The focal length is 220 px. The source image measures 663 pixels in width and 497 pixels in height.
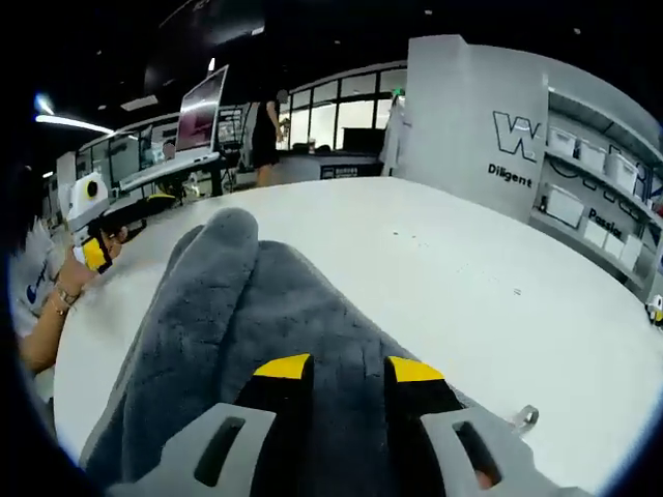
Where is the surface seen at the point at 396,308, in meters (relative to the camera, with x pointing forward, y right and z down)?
(0.218, 0.052, 0.051)

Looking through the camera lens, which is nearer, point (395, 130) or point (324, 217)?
point (324, 217)

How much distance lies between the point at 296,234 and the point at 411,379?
308mm

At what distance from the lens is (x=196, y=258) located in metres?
0.169

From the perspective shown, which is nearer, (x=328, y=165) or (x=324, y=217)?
(x=324, y=217)

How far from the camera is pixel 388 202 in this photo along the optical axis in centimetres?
57.4

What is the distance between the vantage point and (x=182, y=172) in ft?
1.260

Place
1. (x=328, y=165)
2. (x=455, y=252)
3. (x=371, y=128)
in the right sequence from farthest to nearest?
(x=371, y=128), (x=328, y=165), (x=455, y=252)

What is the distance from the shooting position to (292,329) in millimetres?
162

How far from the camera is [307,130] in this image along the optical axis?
462.1cm

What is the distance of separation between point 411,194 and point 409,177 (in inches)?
81.37

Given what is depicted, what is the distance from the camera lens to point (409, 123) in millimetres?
2198

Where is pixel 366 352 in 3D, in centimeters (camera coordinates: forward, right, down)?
(14.9, 1.5, 6.8)

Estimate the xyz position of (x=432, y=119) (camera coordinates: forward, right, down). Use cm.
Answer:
(205.0, 102.3, -163.8)

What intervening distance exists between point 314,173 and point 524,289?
86.56 inches

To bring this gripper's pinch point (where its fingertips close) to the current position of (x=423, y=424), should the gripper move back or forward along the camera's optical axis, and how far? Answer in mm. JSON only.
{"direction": "back", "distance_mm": 71}

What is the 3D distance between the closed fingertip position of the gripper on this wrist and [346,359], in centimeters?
2.4

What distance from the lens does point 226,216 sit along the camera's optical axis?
22.6 cm

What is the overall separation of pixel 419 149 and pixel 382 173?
1.815ft

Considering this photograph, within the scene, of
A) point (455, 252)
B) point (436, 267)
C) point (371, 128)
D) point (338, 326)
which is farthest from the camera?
point (371, 128)

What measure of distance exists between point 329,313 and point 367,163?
2593 millimetres

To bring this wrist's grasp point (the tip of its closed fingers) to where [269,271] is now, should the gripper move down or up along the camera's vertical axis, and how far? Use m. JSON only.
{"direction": "up", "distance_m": 0.041}

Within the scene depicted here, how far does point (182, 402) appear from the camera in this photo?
87mm

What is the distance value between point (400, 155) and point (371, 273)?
2.609 metres

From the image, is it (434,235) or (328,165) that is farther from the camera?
(328,165)

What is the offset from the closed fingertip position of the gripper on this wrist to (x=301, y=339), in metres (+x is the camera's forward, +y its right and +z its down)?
(0.029, -0.044, 0.006)

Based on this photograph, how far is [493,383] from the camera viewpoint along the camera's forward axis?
13.2 cm
